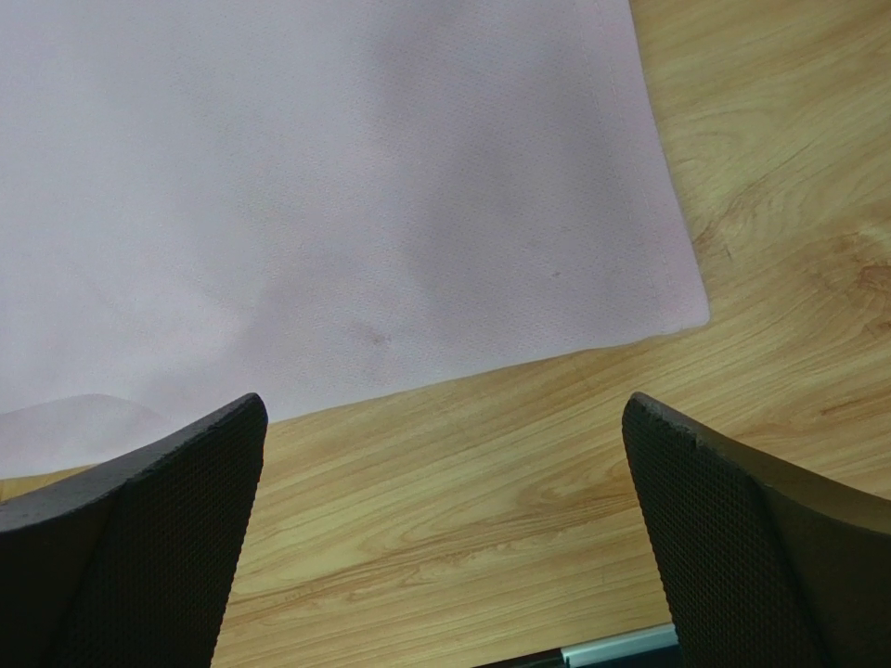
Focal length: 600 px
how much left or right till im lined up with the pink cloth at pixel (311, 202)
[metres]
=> left: 0.051 m
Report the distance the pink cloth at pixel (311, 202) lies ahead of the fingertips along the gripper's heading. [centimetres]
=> 9.5 cm
